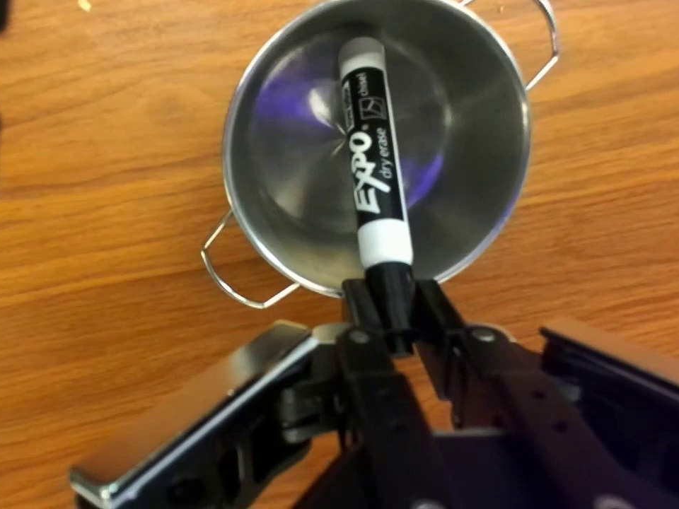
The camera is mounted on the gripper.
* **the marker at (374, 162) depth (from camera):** 18.3 cm
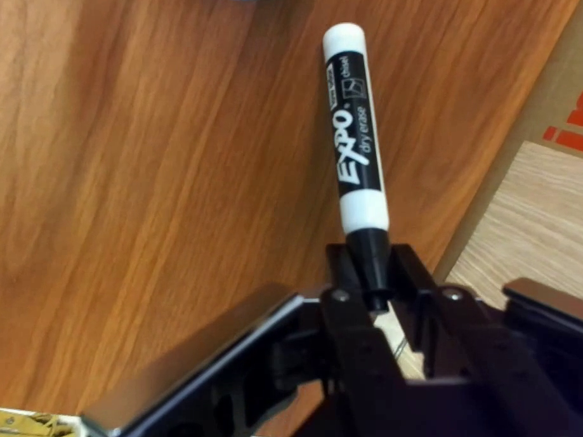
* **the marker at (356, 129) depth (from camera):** 17.5 cm
